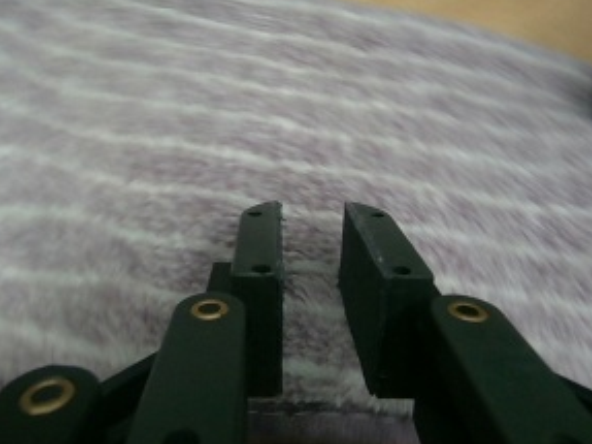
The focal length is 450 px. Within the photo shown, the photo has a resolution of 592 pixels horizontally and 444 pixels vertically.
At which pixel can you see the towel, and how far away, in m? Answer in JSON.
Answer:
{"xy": [244, 100], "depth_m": 0.142}

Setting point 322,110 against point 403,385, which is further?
point 322,110

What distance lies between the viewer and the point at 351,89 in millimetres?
150

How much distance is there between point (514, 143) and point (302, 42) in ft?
0.26

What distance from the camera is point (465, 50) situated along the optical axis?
162mm

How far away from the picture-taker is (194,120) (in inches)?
5.26

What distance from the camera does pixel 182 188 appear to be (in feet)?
0.35

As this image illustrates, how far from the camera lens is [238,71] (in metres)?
0.15

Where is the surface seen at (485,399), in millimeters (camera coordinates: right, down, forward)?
(22, 21, 53)

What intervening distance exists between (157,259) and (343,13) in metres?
0.12

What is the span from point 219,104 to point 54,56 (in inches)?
2.23

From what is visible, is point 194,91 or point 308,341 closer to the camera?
point 308,341

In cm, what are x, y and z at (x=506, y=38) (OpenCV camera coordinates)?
(7.8, -6.8, 17.0)

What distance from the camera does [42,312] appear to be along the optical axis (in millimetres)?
90

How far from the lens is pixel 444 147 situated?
142 mm

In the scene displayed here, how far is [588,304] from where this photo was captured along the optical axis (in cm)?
11.3

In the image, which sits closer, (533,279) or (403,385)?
(403,385)

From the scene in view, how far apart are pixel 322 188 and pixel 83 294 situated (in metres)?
0.06
